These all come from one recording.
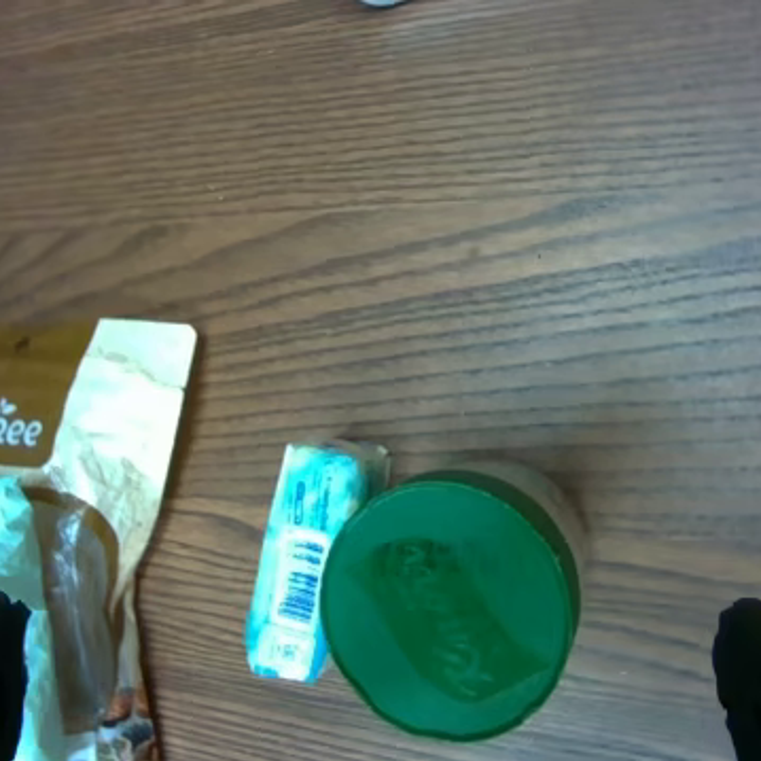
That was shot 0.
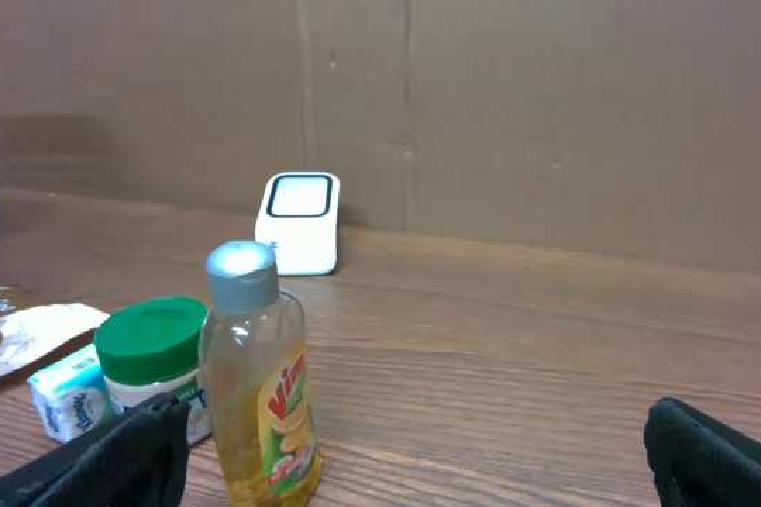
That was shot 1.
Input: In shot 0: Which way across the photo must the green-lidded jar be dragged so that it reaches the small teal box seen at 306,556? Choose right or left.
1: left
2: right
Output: 1
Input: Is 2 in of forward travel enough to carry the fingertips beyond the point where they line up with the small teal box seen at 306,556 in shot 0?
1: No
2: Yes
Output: 1
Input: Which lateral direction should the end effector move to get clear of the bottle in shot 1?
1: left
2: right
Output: 2
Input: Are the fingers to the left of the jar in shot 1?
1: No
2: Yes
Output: 1
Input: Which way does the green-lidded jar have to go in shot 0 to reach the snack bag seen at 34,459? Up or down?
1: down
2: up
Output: 2
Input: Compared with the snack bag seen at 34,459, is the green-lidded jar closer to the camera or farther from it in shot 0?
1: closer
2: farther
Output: 1
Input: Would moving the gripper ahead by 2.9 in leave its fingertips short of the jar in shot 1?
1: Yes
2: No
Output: 1
